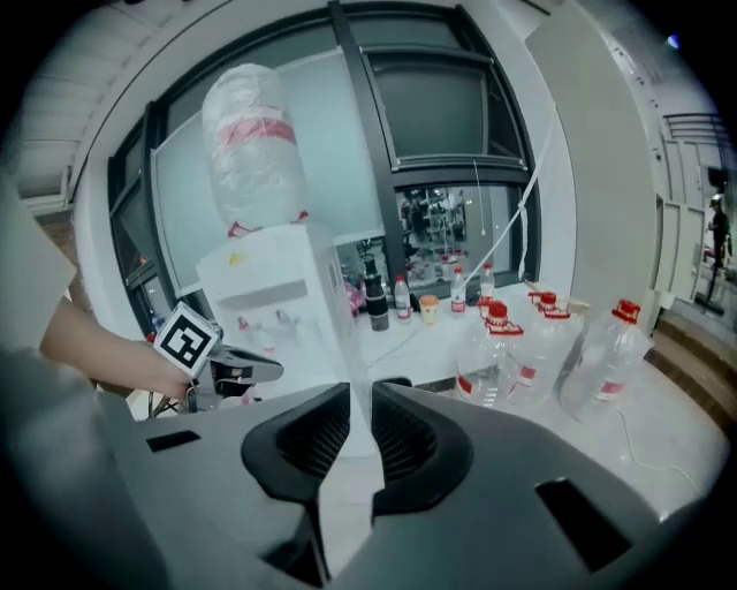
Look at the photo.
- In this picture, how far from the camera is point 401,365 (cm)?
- Depth: 73 cm.
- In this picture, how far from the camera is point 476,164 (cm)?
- Depth: 70 cm.
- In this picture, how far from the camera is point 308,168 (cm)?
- Depth: 76 cm.
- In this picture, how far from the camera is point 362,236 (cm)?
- Depth: 89 cm.
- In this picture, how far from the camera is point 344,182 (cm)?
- Depth: 80 cm.
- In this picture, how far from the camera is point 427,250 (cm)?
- Depth: 98 cm.
